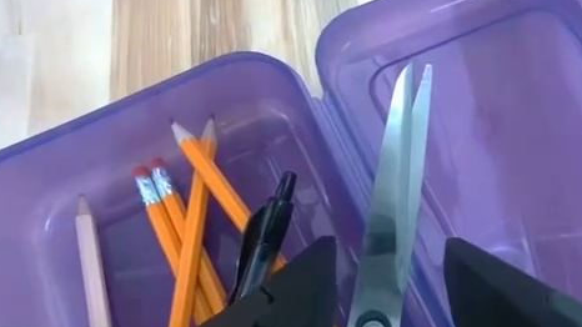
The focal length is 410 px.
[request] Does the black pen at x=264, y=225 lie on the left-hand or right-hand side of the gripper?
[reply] Left.
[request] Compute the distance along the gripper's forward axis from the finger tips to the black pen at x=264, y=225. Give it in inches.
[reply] About 1.5 inches.
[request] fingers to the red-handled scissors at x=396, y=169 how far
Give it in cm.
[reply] About 2.6 centimeters.
